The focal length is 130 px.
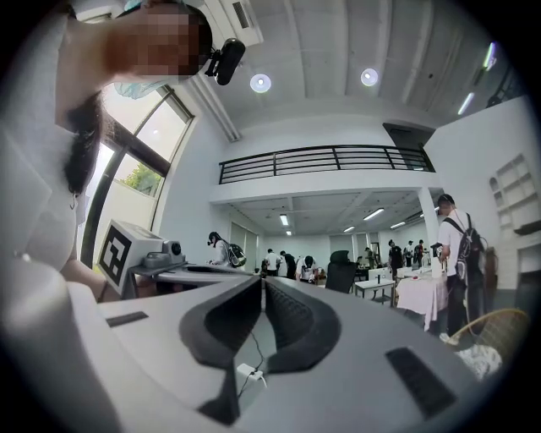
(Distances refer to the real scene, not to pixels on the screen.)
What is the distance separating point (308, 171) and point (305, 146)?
0.777 metres

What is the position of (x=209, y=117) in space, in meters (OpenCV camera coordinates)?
(-1.601, -2.741, 2.860)

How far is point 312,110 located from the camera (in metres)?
3.208

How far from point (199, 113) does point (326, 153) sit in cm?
345.5

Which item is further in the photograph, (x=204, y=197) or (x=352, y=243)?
(x=352, y=243)

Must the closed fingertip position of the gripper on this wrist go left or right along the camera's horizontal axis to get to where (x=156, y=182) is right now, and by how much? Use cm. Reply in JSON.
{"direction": "left", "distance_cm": 216.1}

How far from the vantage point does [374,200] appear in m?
3.121

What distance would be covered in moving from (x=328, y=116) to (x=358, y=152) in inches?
64.00

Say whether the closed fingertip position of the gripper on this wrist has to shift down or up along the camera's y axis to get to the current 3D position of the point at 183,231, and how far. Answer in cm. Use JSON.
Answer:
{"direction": "down", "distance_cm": 24.1}

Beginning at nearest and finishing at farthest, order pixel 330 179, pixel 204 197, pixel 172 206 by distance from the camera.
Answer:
pixel 172 206 → pixel 330 179 → pixel 204 197

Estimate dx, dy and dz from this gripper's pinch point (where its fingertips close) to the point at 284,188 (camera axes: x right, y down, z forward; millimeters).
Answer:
(385, -653, 2564)

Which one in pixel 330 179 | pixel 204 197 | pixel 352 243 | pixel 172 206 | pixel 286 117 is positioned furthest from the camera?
pixel 352 243

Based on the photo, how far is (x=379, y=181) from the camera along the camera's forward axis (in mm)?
2130

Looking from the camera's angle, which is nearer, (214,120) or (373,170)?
(373,170)

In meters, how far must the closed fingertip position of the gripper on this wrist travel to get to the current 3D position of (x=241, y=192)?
2.942

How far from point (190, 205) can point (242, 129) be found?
3.090m

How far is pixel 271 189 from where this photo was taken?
274.1 centimetres

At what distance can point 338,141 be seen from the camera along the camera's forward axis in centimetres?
286.5

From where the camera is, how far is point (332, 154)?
2.781 metres

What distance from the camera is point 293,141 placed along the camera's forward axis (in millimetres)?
3176

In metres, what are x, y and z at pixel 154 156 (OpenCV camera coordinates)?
(-2.103, -1.113, 1.796)

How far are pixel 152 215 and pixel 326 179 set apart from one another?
341.3 cm

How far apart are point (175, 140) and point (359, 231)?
7.249 meters

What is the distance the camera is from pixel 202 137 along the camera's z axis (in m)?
2.711

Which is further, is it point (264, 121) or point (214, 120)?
point (264, 121)

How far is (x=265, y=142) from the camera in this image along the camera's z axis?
3.412 meters

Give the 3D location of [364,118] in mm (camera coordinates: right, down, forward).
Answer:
(3096, -3081, 2842)
